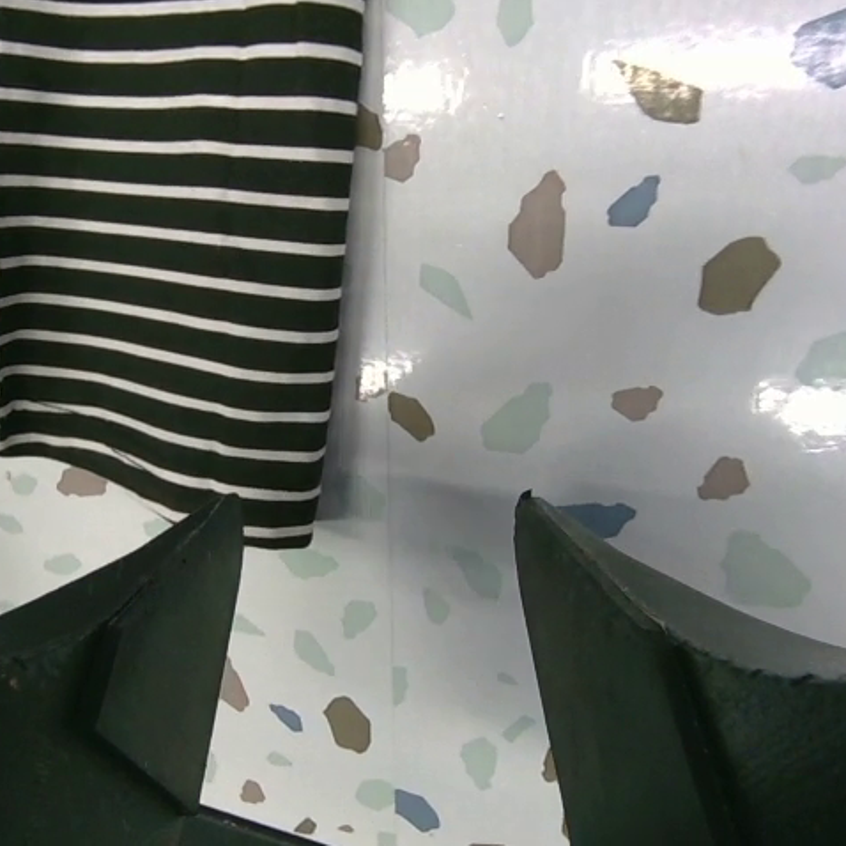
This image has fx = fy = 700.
L/R of the striped cloth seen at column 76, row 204 w.r.t. gripper ... left
the striped cloth z-depth (inches) ... 6.6
